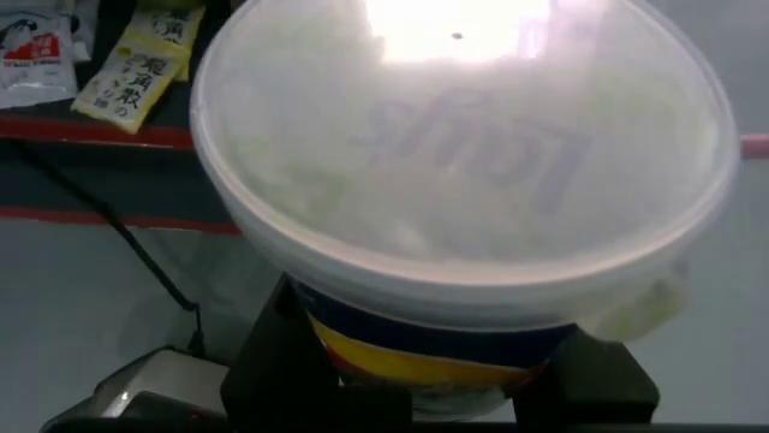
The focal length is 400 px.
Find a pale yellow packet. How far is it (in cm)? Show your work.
Location: (118, 96)
Opposite edges: (102, 120), (158, 40)
Size in pixels = √((158 − 102)² + (120 − 40)²) = 98 px
Actual size ≈ 18.5 cm
Depth = focal length × actual size / size in pixels = 400 × 18.5 / 98 = 75.5 cm
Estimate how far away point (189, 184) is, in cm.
109.4
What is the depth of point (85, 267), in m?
1.100
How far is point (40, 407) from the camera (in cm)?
98.3
